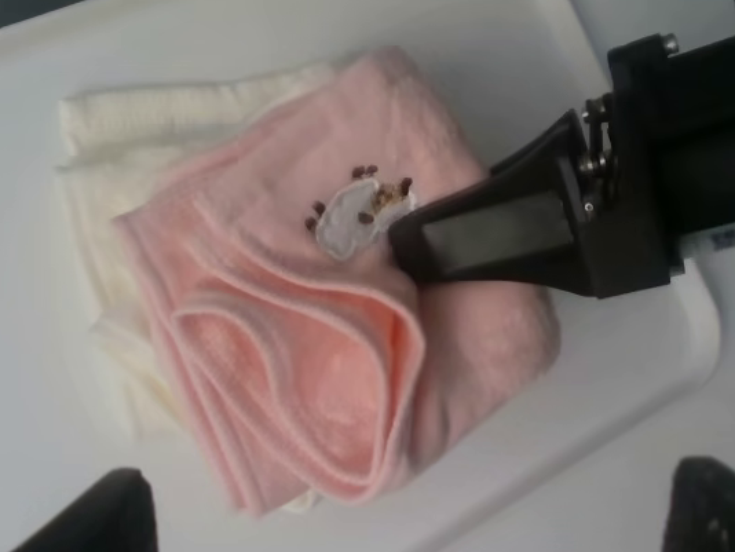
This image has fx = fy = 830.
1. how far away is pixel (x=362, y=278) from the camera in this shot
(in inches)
about 10.9 in
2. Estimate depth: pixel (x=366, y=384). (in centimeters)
about 27.1 cm
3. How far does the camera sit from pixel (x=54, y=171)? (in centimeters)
about 32.7 cm
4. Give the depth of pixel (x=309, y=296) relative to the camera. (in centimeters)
about 27.2 cm
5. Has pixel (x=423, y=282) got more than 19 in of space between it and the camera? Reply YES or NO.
NO
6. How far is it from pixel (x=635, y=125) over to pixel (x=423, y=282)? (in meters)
about 0.094 m
